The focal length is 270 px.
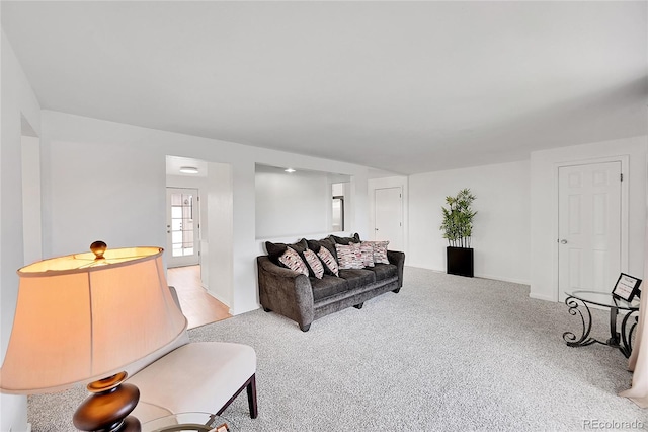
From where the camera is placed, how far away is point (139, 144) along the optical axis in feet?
9.53

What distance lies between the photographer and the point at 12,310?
58.9 inches

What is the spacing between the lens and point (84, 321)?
2.13 ft

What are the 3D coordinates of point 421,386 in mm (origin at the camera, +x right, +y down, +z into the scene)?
(757, 1321, 2086)

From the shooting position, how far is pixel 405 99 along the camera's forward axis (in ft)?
7.32

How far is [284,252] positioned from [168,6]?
2867 millimetres

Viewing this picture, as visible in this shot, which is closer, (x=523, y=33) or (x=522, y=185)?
(x=523, y=33)

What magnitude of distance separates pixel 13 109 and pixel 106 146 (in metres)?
1.21

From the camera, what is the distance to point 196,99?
222cm

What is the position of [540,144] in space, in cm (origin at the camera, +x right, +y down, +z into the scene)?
(301, -100, 376)

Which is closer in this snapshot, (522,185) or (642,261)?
(642,261)

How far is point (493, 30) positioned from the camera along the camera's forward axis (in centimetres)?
140

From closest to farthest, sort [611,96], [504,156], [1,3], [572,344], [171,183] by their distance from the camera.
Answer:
[1,3]
[611,96]
[572,344]
[504,156]
[171,183]

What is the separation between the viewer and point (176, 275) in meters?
5.93

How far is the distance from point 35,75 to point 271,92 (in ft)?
5.14

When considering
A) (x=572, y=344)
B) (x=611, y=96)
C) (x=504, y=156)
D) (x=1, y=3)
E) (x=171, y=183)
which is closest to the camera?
(x=1, y=3)

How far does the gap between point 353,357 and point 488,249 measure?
13.8 ft

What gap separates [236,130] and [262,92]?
107 cm

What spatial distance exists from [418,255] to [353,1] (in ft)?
19.5

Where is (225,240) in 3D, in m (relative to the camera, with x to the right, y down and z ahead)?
(-1.41, 0.35, 3.84)

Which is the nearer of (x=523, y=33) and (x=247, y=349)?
(x=523, y=33)

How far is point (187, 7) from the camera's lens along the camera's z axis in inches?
48.1

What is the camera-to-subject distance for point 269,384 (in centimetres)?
214
